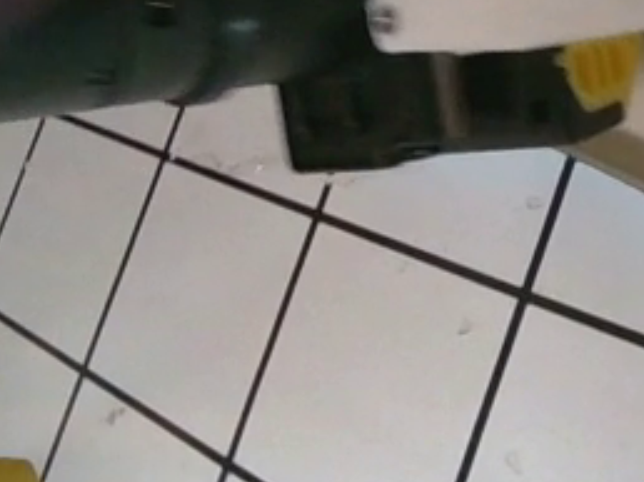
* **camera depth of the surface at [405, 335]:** 14 inches
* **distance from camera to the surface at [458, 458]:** 13 inches
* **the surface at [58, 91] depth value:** 7 inches
